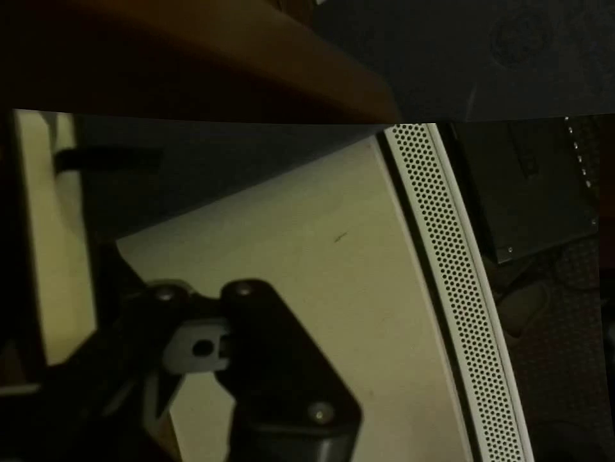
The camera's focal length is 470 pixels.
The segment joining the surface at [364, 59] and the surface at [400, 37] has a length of 2.2 cm.
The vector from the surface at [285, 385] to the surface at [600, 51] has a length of 19.7 cm.
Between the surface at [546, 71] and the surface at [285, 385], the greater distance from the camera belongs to the surface at [546, 71].
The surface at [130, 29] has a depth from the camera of 8.5 cm.
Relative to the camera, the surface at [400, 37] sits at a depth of 24.0 cm.
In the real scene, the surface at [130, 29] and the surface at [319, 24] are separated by 19.9 cm, point to point.
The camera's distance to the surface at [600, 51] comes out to 19.5 cm.
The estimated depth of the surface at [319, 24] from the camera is 26.4 cm.
